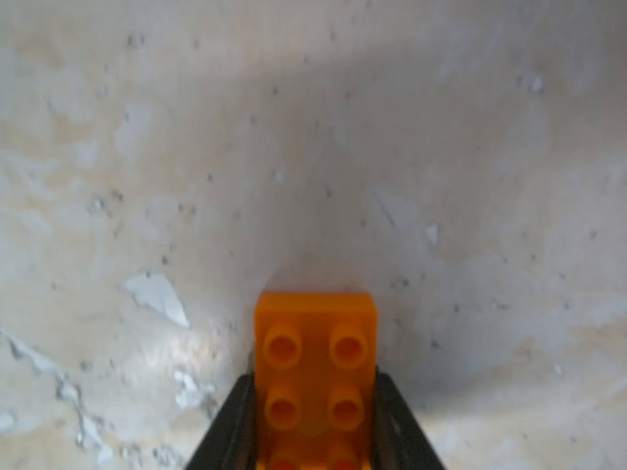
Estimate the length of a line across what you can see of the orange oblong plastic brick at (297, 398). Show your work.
Real size ~ 2.9 cm
Opposite edges: (256, 398), (372, 398)
Size in pixels = 372 - 256 = 116 px
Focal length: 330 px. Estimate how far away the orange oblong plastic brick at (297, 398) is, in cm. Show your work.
Depth = focal length * real size / size in pixels = 330 * 2.9 / 116 = 8.2 cm
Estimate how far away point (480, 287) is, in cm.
9.2
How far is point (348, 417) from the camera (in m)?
0.08
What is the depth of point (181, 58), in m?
0.08
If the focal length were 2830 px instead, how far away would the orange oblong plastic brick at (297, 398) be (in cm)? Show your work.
Depth = focal length * real size / size in pixels = 2830 * 2.9 / 116 = 70.8 cm
